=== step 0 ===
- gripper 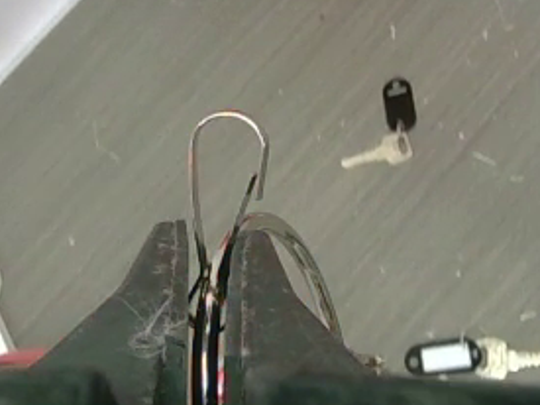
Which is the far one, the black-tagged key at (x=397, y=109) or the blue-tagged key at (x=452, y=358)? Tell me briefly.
It would be the black-tagged key.

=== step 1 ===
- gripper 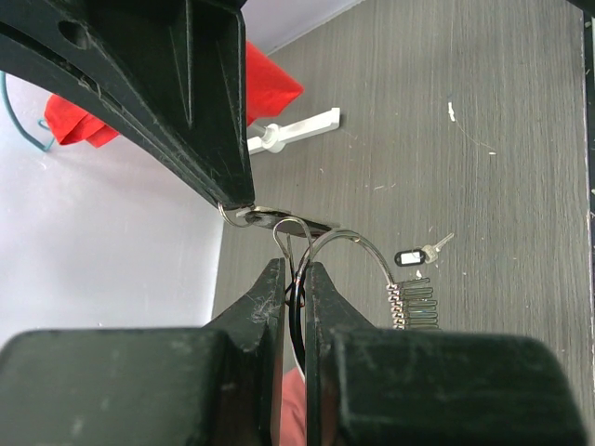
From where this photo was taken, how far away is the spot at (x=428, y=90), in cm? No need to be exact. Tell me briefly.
Roughly 55 cm.

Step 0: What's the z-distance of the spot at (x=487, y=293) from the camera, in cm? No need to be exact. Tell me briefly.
Somewhere near 51 cm.

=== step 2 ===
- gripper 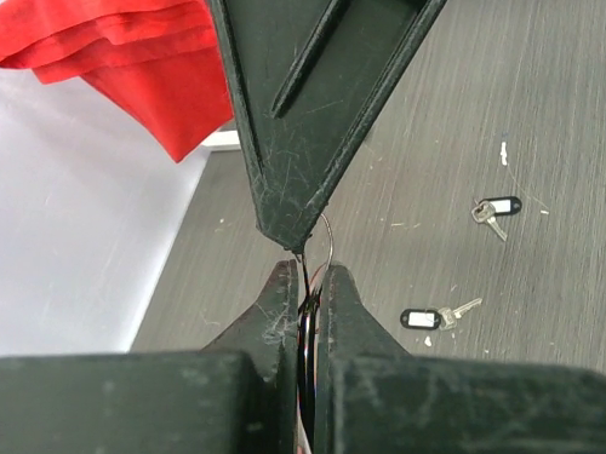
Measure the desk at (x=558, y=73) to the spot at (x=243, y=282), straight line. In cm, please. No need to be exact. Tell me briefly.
Around 50 cm, point to point.

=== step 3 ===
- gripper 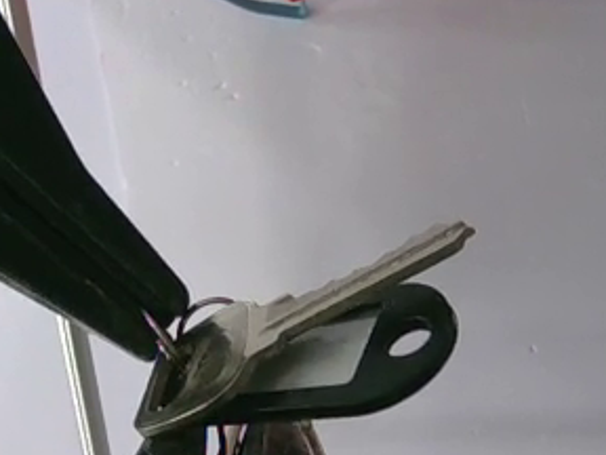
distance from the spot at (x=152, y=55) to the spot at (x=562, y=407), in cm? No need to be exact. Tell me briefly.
About 47 cm, straight-line.

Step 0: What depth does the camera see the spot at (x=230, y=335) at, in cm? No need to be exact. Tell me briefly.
9 cm or so.

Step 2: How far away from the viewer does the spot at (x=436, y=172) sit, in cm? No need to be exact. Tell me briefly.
59 cm, roughly.

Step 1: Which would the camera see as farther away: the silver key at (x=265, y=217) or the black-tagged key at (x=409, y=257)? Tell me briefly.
Probably the black-tagged key.

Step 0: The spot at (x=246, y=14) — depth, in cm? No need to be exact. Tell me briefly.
Estimated at 68 cm.

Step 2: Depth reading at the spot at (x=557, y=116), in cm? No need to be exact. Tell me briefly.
Maybe 53 cm.

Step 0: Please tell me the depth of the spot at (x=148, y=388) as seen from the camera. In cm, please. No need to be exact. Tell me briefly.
The spot at (x=148, y=388) sits about 7 cm away.

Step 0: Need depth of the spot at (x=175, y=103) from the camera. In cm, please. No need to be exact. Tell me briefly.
Its depth is about 67 cm.

